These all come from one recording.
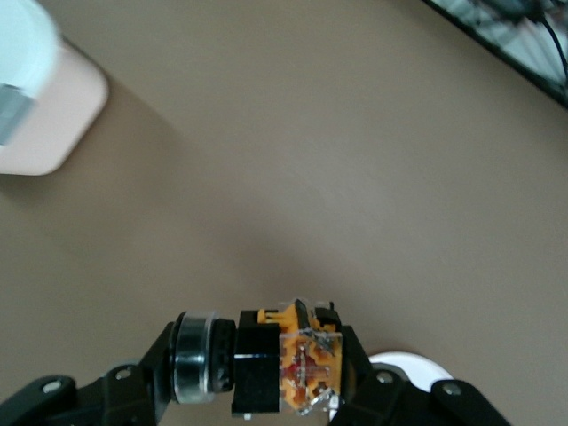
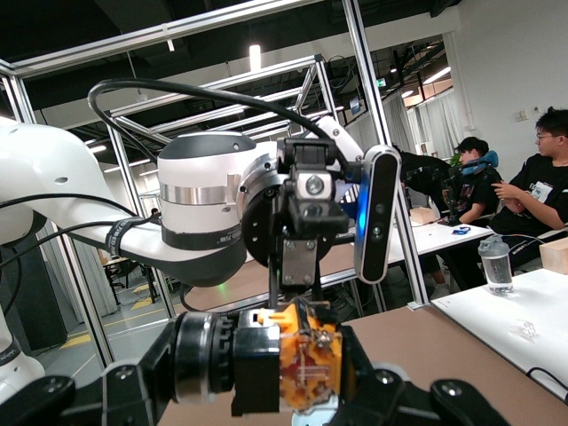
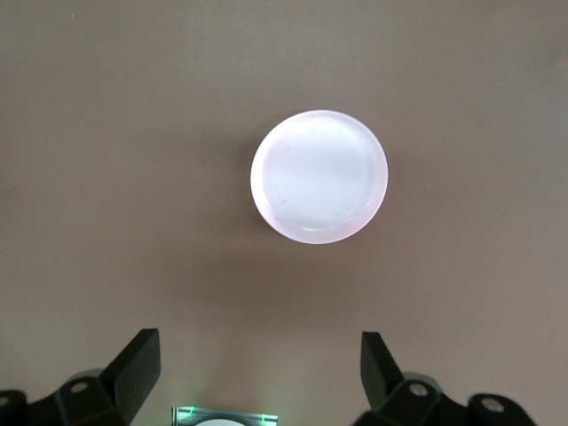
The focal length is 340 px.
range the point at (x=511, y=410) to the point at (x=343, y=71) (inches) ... 16.3
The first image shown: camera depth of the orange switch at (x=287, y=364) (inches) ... 4.9
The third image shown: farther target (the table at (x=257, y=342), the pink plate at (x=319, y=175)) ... table
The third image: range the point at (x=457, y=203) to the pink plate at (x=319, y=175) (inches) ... 8.0
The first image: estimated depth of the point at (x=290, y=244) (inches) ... 19.2
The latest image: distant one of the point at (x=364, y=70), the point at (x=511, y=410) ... point at (x=364, y=70)
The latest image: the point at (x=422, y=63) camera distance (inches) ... 17.0
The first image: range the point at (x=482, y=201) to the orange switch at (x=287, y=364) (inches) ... 17.1
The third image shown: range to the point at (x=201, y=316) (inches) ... 21.9
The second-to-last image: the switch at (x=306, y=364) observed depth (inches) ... 5.0
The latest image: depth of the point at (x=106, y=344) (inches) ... 22.6
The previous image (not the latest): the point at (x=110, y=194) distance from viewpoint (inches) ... 18.5
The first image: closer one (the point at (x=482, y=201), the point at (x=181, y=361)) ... point at (x=181, y=361)
